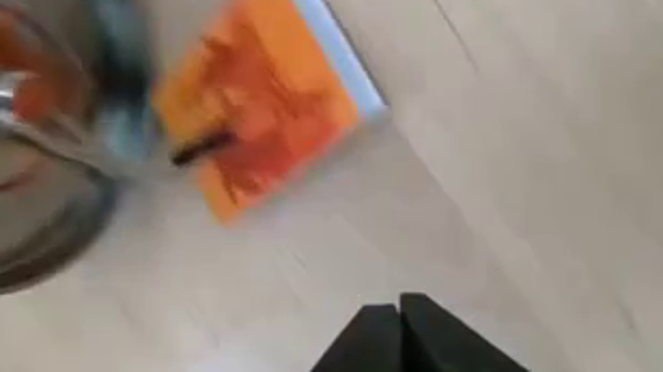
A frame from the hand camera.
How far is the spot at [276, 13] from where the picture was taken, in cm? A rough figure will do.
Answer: Around 14 cm
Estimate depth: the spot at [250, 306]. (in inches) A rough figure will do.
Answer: Around 7 in
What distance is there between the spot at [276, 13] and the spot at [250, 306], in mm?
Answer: Around 73 mm
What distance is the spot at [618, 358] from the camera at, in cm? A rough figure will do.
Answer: Around 13 cm
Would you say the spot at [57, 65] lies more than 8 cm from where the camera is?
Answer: Yes
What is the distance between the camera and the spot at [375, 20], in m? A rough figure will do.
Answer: Around 0.13 m
